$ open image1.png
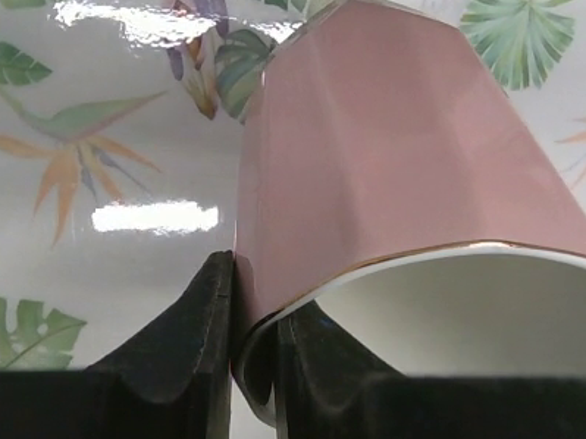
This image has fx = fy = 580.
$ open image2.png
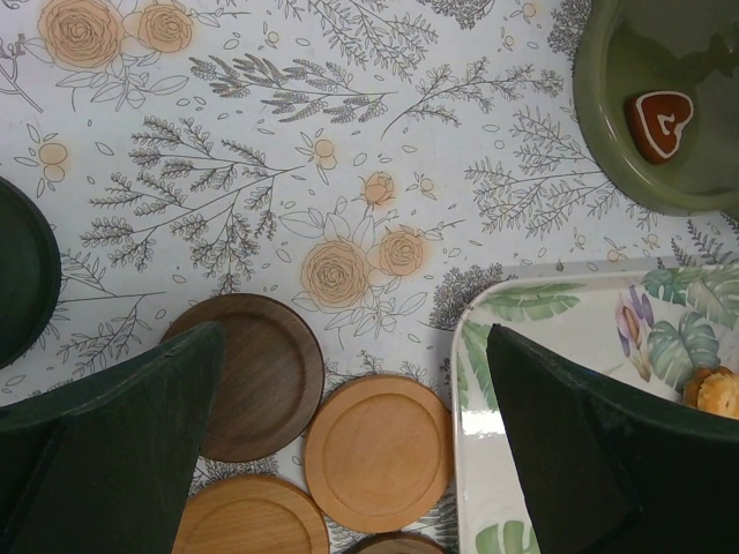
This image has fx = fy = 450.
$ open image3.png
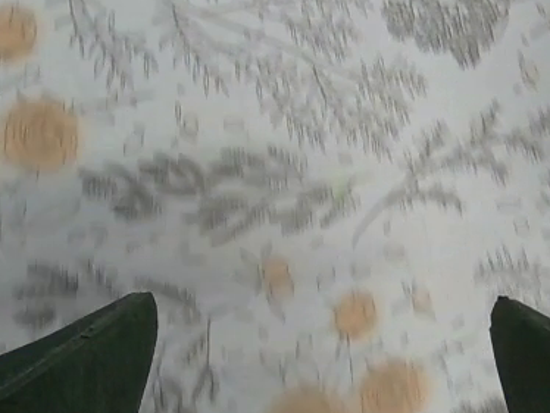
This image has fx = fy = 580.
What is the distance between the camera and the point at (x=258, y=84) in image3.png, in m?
0.24 m, roughly.
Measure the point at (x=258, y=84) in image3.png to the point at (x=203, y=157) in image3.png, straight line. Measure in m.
0.04 m
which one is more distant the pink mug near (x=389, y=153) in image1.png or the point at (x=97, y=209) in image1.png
I'd go with the point at (x=97, y=209) in image1.png.
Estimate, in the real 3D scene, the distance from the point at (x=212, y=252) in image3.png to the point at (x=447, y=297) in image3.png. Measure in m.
Looks like 0.10 m.
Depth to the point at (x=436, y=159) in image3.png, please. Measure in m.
The point at (x=436, y=159) in image3.png sits about 0.24 m away.
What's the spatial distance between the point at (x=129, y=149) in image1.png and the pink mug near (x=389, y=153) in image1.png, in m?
They're about 0.17 m apart.
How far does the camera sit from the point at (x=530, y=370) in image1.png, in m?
The depth is 0.15 m.
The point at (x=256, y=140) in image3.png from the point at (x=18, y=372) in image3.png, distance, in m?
~0.16 m
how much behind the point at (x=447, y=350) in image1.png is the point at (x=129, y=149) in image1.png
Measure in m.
The gap is 0.09 m.
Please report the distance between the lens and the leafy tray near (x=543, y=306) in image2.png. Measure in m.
Looks like 0.28 m.
